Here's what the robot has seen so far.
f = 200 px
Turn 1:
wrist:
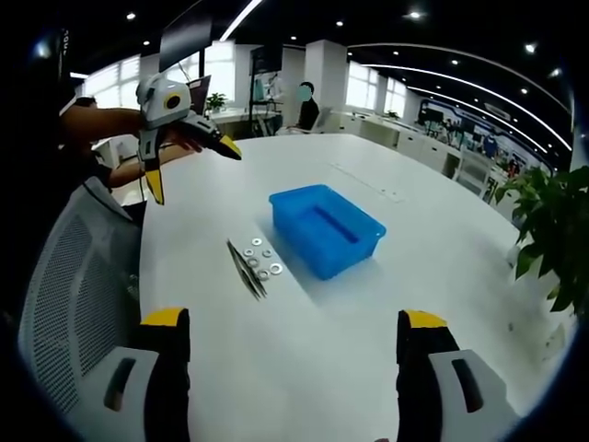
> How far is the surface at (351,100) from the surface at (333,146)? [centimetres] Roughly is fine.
454 cm
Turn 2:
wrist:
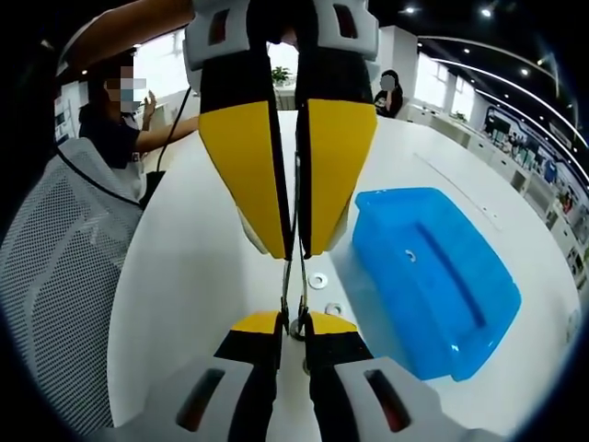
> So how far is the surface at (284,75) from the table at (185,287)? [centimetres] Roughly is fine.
325 cm
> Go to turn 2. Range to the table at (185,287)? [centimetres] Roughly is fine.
15 cm
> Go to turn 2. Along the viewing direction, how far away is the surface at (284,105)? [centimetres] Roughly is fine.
236 cm
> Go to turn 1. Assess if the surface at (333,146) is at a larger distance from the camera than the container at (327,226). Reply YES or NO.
YES
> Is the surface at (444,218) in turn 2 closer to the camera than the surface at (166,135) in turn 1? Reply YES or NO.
YES
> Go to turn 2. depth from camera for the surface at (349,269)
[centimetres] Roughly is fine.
17 cm
